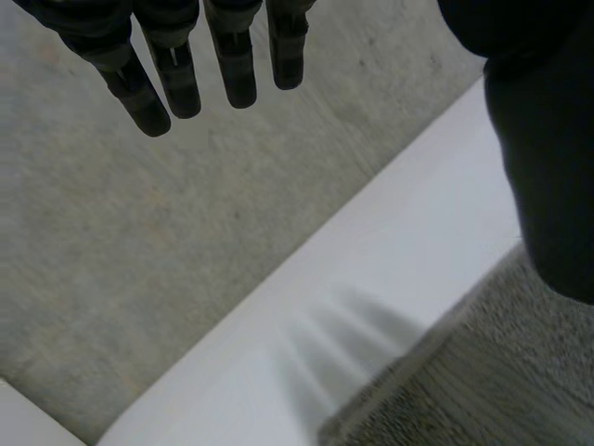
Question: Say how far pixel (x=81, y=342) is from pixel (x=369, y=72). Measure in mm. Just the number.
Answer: 581

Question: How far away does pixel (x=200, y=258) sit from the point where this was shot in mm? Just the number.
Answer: 524

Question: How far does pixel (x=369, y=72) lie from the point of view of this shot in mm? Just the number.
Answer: 581

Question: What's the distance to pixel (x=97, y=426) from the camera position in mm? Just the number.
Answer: 496

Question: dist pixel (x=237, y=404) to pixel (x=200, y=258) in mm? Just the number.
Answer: 256

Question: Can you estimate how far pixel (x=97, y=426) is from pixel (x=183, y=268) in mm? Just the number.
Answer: 242

